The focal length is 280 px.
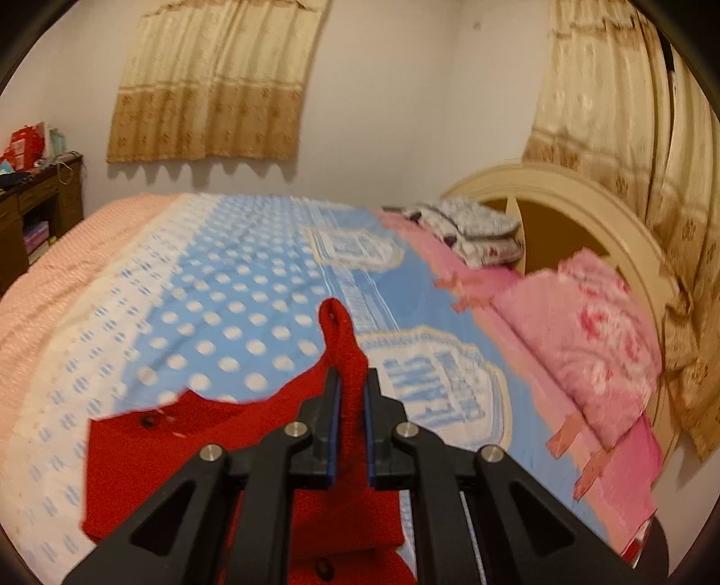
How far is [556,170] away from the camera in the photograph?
83.2 cm

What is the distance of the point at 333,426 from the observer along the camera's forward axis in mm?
79

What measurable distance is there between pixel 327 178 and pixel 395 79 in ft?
3.202

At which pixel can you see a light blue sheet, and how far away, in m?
[252, 288], 0.559 m

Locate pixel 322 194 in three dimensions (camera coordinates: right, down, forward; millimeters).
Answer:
(-224, -867, 1984)

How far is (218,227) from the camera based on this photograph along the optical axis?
2.577 feet

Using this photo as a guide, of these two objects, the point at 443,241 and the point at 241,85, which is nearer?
the point at 443,241

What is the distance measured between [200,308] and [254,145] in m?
1.627

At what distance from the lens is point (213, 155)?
5.034 feet

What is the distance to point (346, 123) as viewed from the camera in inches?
66.25

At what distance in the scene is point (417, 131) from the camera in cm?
181.0

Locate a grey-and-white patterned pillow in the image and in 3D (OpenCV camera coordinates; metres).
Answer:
(468, 225), at (0.505, -0.351, 1.076)

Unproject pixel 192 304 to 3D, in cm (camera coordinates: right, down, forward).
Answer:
(-30.8, -0.4, 46.8)

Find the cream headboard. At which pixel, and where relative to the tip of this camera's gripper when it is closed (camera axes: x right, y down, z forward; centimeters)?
(562,193), offset (88.9, -51.2, 70.0)

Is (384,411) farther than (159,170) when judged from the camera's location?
No

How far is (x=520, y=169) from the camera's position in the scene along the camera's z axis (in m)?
1.029

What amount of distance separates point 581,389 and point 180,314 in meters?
0.881

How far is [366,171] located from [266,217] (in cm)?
130.4

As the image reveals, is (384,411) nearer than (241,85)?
Yes

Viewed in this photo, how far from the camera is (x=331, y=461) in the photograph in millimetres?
67

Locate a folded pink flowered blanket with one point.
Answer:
[594,342]
